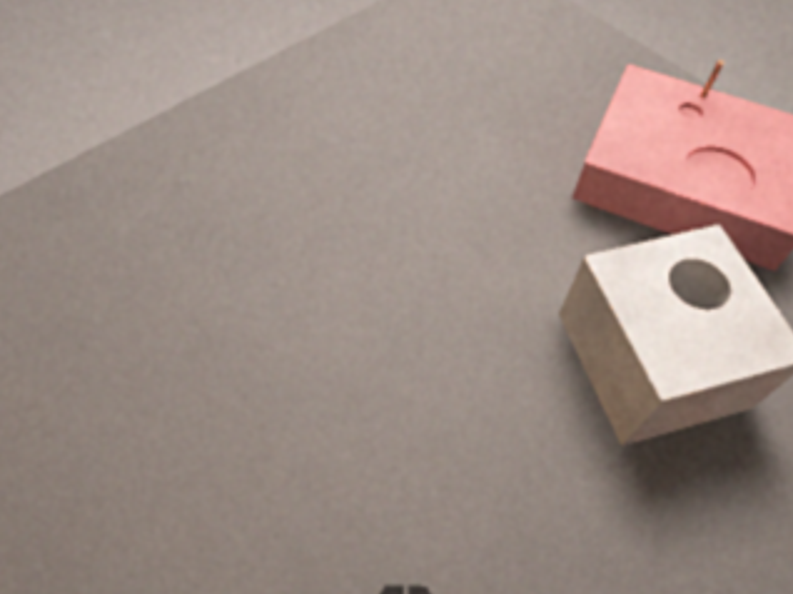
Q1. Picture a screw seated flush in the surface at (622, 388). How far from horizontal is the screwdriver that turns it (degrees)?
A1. 0

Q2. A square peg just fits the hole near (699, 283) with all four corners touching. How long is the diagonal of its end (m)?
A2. 0.030

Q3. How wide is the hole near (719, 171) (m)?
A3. 0.042

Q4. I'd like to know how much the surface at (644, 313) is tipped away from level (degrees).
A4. 0

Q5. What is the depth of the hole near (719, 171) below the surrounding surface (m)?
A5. 0.004

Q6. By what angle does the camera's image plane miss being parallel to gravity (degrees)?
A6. 58

